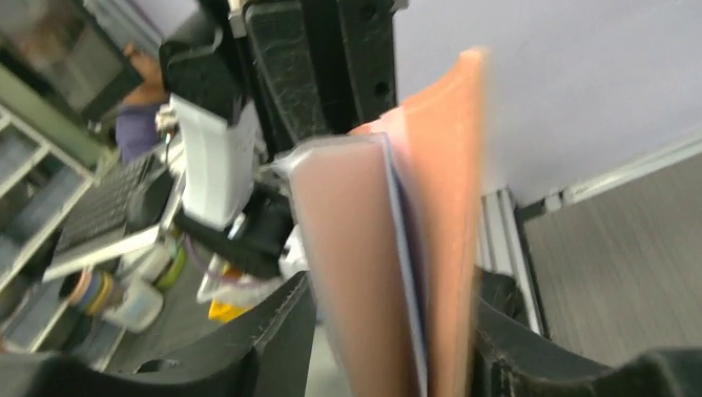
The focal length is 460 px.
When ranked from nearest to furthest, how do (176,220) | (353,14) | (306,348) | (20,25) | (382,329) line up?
(382,329) → (306,348) → (353,14) → (176,220) → (20,25)

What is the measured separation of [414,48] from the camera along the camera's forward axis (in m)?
0.632

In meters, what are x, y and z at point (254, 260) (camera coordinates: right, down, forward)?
(-0.103, 0.068, 0.497)

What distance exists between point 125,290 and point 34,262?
72.3 centimetres

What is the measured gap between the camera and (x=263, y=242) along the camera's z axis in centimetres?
49.8

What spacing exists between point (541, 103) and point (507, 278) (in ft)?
0.981

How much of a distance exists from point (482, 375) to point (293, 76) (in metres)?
0.147

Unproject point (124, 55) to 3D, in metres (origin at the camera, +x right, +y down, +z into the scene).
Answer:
(-0.248, -0.157, 0.524)

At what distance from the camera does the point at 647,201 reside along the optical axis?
571 mm

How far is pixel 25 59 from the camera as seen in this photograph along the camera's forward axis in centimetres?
70.4

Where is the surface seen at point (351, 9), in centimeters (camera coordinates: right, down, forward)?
(0.1, -7.5, 18.6)

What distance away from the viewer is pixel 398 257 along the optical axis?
0.093 m

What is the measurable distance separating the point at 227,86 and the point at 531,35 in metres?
0.454

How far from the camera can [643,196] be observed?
580 mm

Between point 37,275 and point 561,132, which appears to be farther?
point 37,275

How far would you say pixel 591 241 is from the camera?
58.5 centimetres

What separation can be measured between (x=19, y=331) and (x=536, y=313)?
11.765ft

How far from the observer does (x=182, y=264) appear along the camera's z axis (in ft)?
12.209

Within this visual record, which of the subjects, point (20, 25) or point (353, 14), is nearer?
point (353, 14)

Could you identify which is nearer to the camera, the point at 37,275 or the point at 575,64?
the point at 575,64

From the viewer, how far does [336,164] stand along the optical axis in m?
0.089

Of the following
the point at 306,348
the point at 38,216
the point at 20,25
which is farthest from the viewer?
the point at 38,216

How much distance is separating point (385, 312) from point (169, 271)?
3.861 meters
